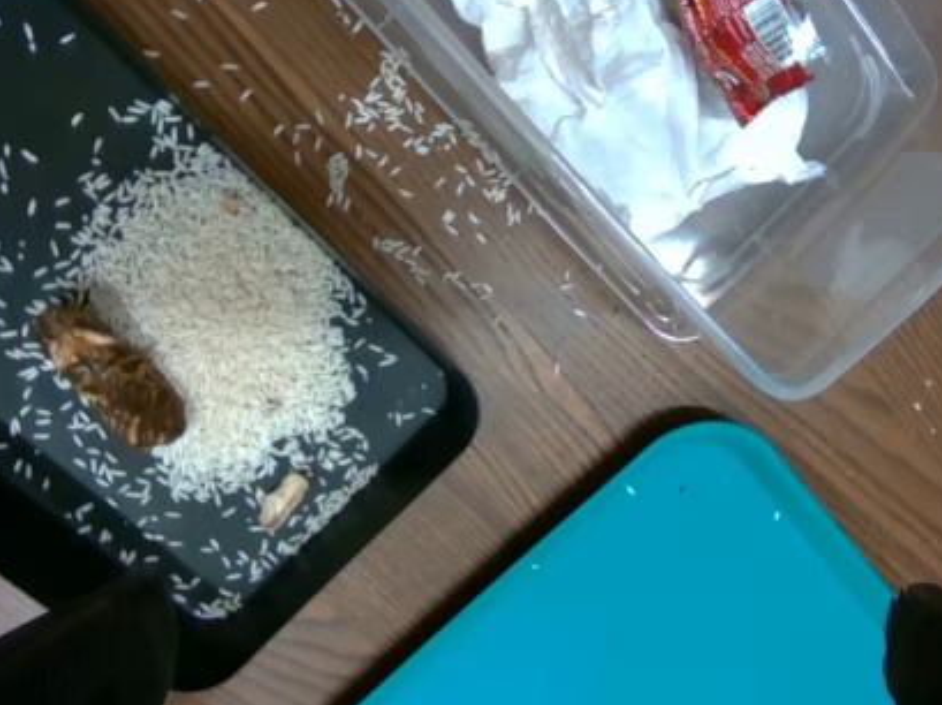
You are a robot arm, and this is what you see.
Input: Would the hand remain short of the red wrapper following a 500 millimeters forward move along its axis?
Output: no
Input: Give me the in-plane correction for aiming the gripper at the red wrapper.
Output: right: 90 millimeters, then up: 54 millimeters
